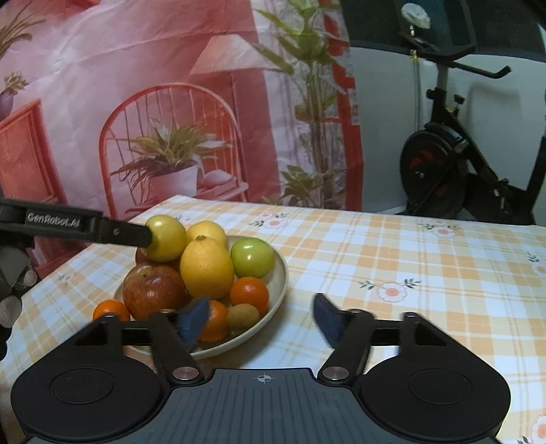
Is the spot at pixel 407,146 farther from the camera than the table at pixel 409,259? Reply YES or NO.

YES.

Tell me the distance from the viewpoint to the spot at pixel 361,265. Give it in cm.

~27.7 cm.

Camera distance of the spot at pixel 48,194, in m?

~0.510 m.

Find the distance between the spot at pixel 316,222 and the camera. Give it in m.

~0.395 m.

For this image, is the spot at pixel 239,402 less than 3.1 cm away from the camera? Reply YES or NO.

NO.

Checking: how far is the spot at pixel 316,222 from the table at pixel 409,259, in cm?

~16.5 cm.

